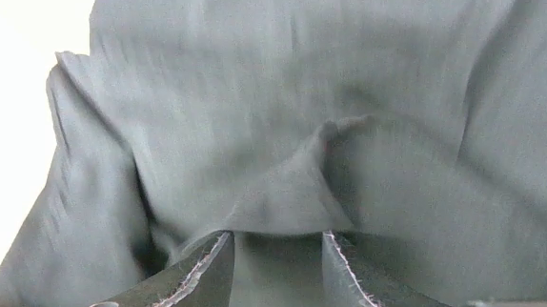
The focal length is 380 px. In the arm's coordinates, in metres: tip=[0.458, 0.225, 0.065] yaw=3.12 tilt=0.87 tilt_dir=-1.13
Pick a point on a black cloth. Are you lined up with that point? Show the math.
Black cloth: at (317, 71)
Spot straight below the gripper: (296, 228)
Offset right in the image ≈ 0.008 m
Offset up in the image ≈ 0.066 m
Image right, in the arm's axes = (cos(yaw), sin(yaw)) = (cos(3.12), sin(3.12)) = (-1.000, 0.022)
Image up, in the arm's axes = (-sin(yaw), cos(yaw)) = (-0.022, -1.000)
Move = offset right × image right + offset up × image up = 0.008 × (-1.000, 0.022) + 0.066 × (-0.022, -1.000) = (-0.009, -0.066) m
Target = tip + move = (0.458, 0.225) + (-0.009, -0.066) = (0.449, 0.159) m
Distance to move = √((-0.009)² + (-0.066)²) = 0.067 m
Lined up (within 0.02 m)? 0.067 ≥ 0.02, so no
